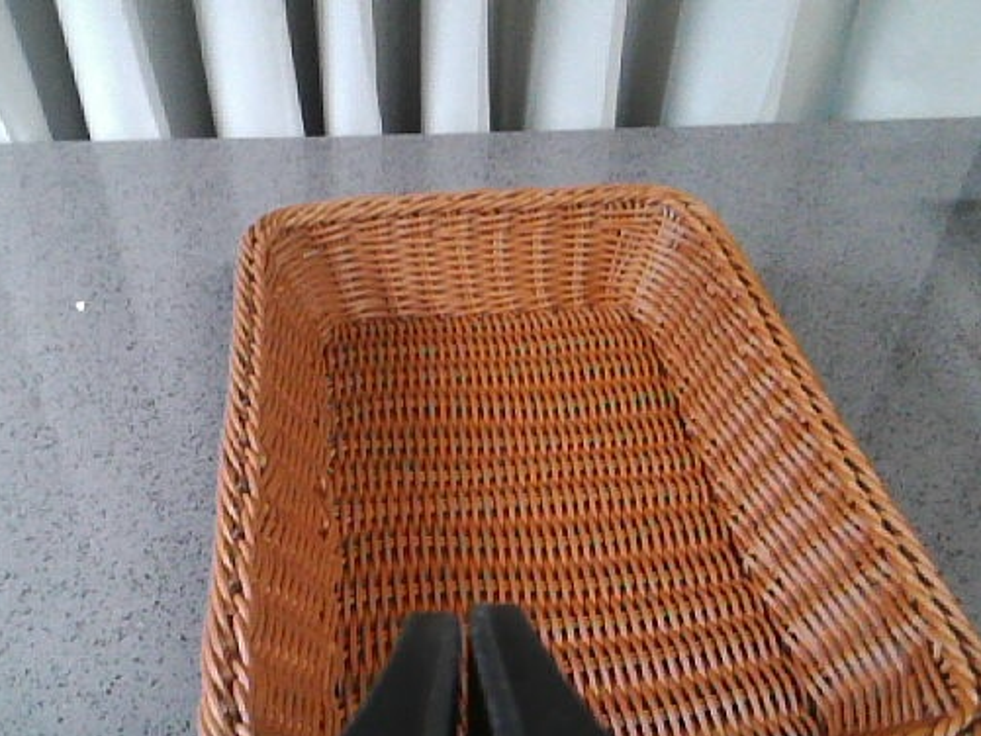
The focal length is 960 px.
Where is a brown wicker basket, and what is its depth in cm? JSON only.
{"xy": [543, 400], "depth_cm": 46.4}
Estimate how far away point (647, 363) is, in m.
0.488
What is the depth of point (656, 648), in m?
0.360
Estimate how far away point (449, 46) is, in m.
0.662
